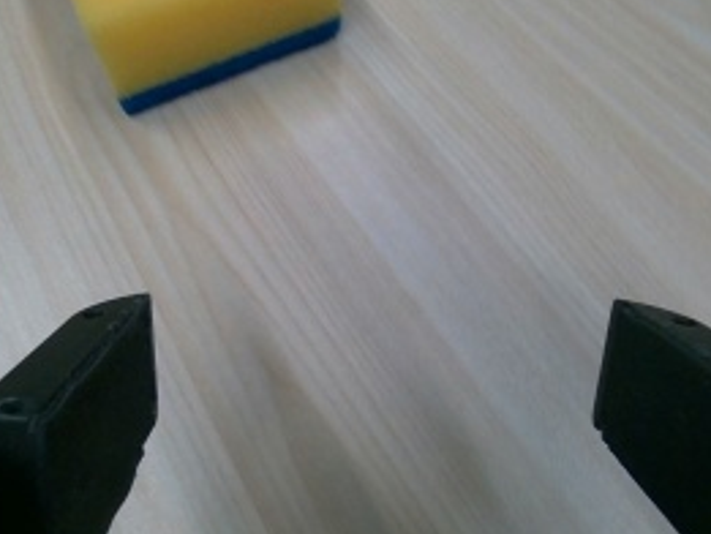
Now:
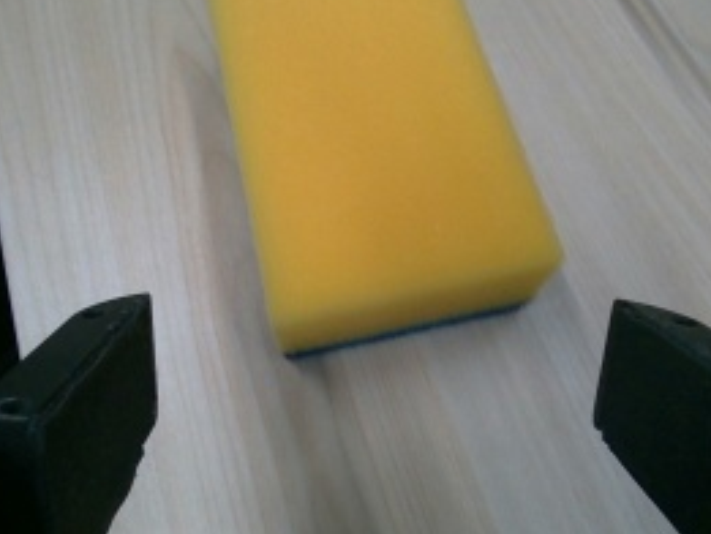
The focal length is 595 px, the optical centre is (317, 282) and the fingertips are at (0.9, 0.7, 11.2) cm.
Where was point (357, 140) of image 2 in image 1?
out of view
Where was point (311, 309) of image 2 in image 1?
[123, 5]
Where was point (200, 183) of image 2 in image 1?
out of view
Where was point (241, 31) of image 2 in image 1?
out of view
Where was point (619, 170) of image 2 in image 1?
out of view
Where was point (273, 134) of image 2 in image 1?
out of view
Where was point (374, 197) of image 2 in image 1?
out of view
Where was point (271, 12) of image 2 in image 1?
out of view
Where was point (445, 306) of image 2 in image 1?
[258, 18]
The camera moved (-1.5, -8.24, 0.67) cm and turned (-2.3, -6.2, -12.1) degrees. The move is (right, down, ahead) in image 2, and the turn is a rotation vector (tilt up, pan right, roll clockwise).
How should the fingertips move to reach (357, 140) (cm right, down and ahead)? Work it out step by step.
In image 1: out of view, so can't triangulate
Estimated depth ≈ 14.6 cm
Right of the camera = (x - centre x) · depth / focal length = (357 - 317) · 14.6 / 595 = 1.0 cm
Down from the camera = (y - centre y) · depth / focal length = (140 - 282) · 14.6 / 595 = -3.5 cm
Offset = (right, down, depth) - fingertips = (1.0, -3.5, 14.6) - (0.9, 0.7, 11.2) = (0.1, -4.2, 3.4) cm
Between the fingers? no
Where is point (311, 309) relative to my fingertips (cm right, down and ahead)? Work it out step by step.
In image 1: (123, 5)
Lens distortion: small
With the camera's turn undone = (123, 5) rotated by (2.3, 6.2, 12.1) degrees = (252, -45)
Shift in y = -45 - 309 = -354 px
Pixels from centre = -45 - 282 = -327 px
Depth = (focal length · move down - pixels from centre · move ahead) / shift = (595 · (-8.24) - (-327) · 0.67) / (-354) = (-4902.8 - (-219.09)) / (-354) = -4683.71 / (-354) = 13.2 cm
Right of the camera = (x - centre x) · depth / focal length = (311 - 317) · 13.2 / 595 = -0.1 cm
Down from the camera = (y - centre y) · depth / focal length = (309 - 282) · 13.2 / 595 = 0.6 cm
Offset = (right, down, depth) - fingertips = (-0.1, 0.6, 13.2) - (0.9, 0.7, 11.2) = (-1.0, -0.1, 2.0) cm
Between the fingers? no
